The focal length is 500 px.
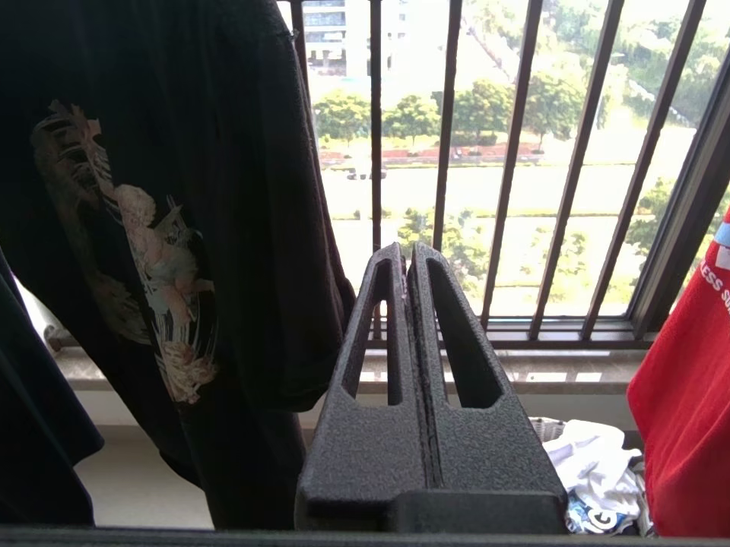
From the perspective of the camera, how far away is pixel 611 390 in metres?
1.21

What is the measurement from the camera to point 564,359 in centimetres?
124.6

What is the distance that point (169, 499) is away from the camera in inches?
49.59

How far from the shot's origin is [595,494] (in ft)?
2.95

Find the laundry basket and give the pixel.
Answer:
(547, 428)

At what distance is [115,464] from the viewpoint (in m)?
1.33

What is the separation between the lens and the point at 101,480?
51.01 inches

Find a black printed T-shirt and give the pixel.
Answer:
(164,228)

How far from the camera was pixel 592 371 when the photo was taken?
1214 mm

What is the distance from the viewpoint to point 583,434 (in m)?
0.98
